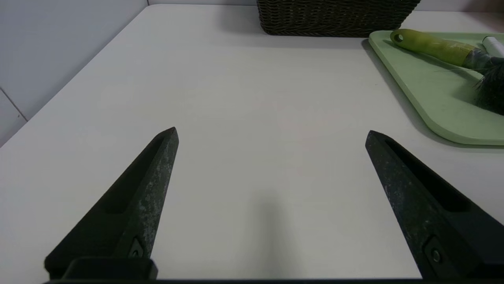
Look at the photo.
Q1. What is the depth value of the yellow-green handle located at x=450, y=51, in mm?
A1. 342 mm.

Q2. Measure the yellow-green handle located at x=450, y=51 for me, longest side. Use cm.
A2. 10.7 cm.

